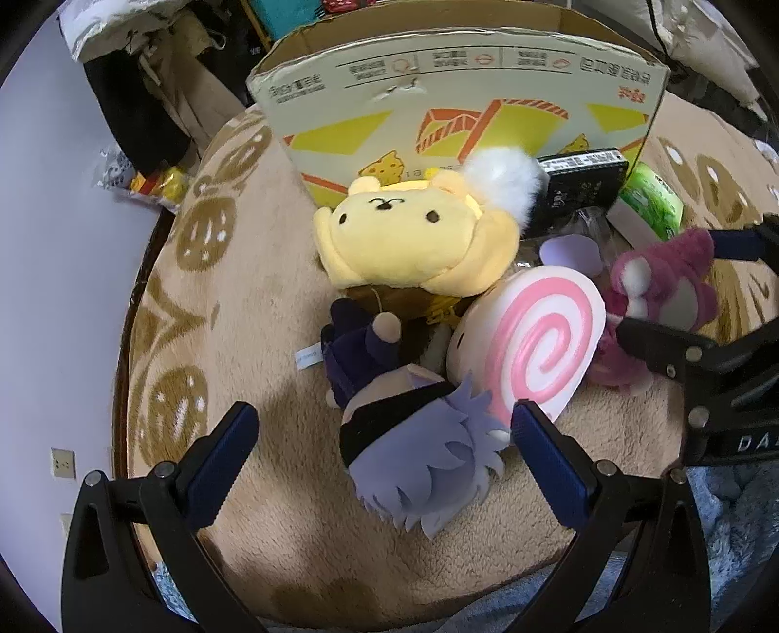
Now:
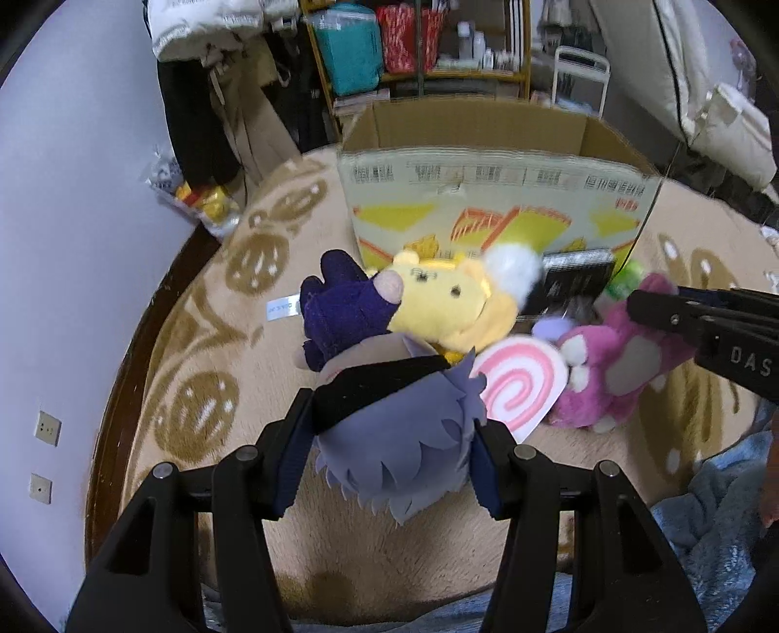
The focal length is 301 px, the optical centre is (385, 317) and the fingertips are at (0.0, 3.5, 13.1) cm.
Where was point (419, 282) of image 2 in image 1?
[382, 212]
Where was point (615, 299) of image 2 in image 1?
[634, 208]
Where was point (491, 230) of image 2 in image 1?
[469, 133]
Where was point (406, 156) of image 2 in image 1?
[334, 54]
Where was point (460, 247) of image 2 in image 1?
[431, 160]
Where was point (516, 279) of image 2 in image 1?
[511, 190]
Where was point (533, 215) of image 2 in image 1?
[519, 109]
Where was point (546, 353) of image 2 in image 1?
[580, 287]
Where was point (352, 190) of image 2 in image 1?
[275, 113]
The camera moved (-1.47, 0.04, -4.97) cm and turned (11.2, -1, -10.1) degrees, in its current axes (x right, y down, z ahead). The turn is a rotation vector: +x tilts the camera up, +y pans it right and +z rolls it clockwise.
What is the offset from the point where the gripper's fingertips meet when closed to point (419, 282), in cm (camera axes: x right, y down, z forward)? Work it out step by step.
In image 1: (382, 212)
Lens distortion: small
With the camera's turn undone = (382, 212) rotated by (-11.2, 1, 10.1) degrees = (400, 276)
Shift in x = 400 − 419 = -19 px
Pixels from centre = 400 − 385 = 15 px
Depth = (focal length × move right − pixels from centre × move ahead) ÷ shift = (301 × (-1.47) − 15 × (-4.97)) ÷ (-19) = (-442.47 − (-74.55)) ÷ (-19) = -367.92 ÷ (-19) = 19.4 cm
Right of the camera = (x − centre x) × depth ÷ focal length = (419 − 385) × 19.4 ÷ 301 = 2.2 cm
Down from the camera = (y − centre y) × depth ÷ focal length = (282 − 317) × 19.4 ÷ 301 = -2.3 cm
Offset = (right, down, depth) − fingertips = (2.2, -2.3, 19.4) − (0.0, 3.5, 13.1) = (2.2, -5.8, 6.3) cm
Is that point where the fingertips would close? no
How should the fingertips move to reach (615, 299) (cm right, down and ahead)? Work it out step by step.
In image 1: (634, 208)
Lens distortion: too large to triangulate
Depth ≈ 18.5 cm
Right of the camera ≈ 18.1 cm
Down from the camera ≈ -1.4 cm
Offset = (right, down, depth) − fingertips = (18.1, -1.4, 18.5) − (0.0, 3.5, 13.1) = (18.1, -4.9, 5.4) cm
Is that point where the fingertips would close? no
